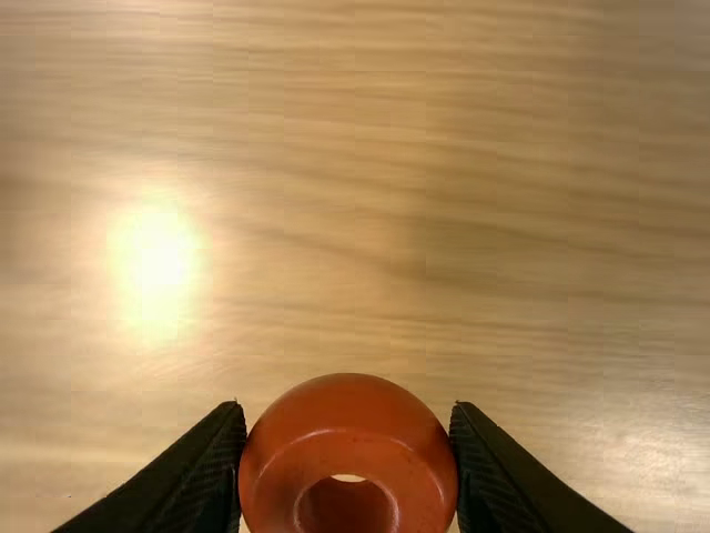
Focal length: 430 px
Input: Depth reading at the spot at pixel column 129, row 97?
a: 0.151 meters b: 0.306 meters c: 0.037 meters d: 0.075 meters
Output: a
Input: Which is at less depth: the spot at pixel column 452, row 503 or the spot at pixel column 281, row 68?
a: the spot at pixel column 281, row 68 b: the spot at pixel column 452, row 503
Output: b
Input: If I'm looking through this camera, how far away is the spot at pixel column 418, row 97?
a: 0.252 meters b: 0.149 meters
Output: b
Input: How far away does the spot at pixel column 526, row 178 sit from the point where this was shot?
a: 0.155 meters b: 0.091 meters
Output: a
